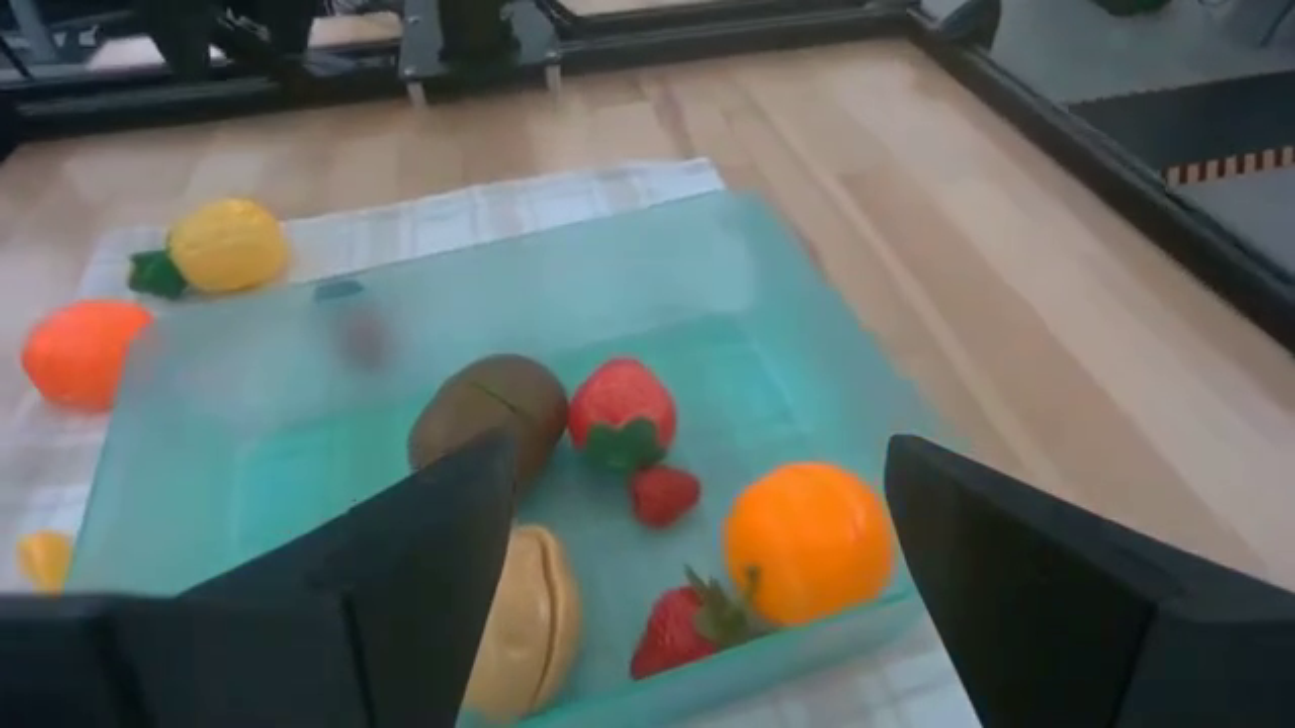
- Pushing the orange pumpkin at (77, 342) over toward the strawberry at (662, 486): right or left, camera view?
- right
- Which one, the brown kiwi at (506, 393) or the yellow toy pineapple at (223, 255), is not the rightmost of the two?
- the yellow toy pineapple
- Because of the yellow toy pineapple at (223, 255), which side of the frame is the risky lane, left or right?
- left
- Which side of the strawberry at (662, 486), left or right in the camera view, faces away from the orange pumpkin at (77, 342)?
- right
